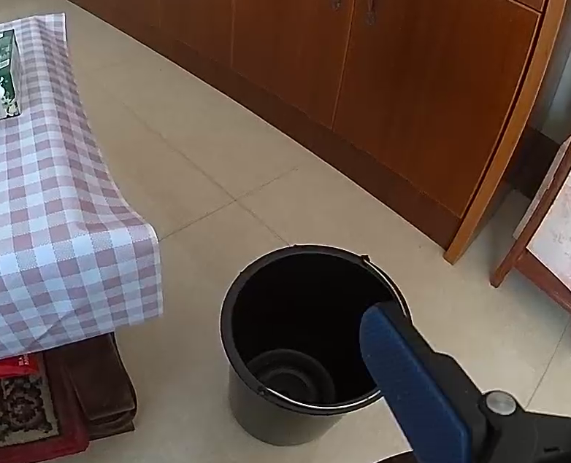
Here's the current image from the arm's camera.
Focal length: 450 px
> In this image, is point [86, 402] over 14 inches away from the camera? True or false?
True.
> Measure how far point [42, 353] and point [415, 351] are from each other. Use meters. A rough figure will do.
About 0.63 meters.
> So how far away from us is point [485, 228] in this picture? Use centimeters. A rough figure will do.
About 107 centimeters.
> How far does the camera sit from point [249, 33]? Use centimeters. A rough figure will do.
About 110 centimeters.
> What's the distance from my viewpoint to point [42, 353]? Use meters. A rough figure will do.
About 0.57 meters.
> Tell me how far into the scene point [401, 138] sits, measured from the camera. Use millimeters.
About 931 millimeters.
